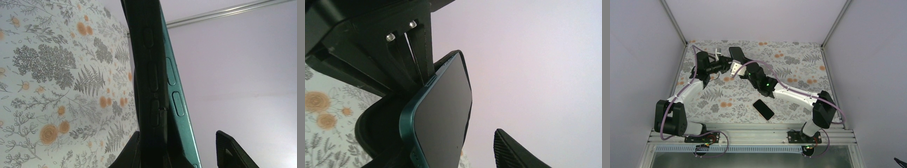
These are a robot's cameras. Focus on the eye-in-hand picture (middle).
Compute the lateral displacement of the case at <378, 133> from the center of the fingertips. My estimate is 1.7 inches left.
